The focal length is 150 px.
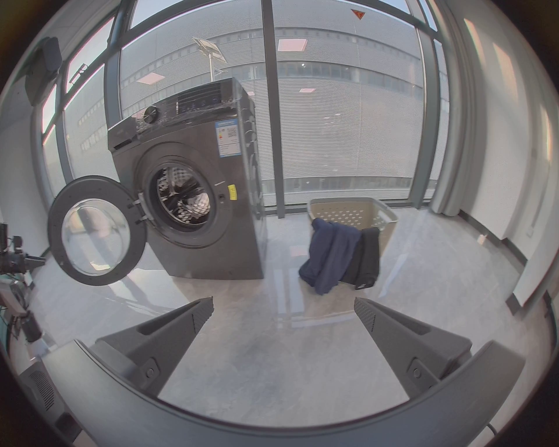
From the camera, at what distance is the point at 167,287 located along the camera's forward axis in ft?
2.29

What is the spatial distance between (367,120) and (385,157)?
1.294ft

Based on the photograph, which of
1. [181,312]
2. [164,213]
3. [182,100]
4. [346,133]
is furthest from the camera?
[346,133]

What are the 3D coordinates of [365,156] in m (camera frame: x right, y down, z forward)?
(0.778, -0.601, 1.198)

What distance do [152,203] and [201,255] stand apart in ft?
1.05

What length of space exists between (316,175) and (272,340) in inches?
48.34

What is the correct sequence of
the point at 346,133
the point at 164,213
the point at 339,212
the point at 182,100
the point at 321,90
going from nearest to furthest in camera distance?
the point at 182,100, the point at 164,213, the point at 339,212, the point at 321,90, the point at 346,133

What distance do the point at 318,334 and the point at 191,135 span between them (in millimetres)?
839

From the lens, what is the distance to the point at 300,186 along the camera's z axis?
1.32 m

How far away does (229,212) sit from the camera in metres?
0.54

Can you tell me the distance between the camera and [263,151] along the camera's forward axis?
1.10 m

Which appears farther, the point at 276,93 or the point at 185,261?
the point at 276,93

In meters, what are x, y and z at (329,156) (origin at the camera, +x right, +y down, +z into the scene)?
(0.419, -0.566, 1.194)

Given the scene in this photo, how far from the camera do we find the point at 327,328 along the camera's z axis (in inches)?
20.27

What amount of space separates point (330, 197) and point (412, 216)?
86.1cm

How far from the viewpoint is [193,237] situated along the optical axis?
0.60m

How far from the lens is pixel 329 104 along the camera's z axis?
37.92 inches

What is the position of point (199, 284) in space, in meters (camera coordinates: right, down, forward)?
(-0.439, 0.339, 0.729)

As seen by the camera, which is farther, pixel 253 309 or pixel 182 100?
pixel 253 309

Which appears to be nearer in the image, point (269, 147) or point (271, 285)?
point (271, 285)

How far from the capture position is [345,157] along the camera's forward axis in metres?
1.20

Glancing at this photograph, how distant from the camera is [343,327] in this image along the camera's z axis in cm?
50.7

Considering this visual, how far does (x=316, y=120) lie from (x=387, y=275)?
46.58 inches
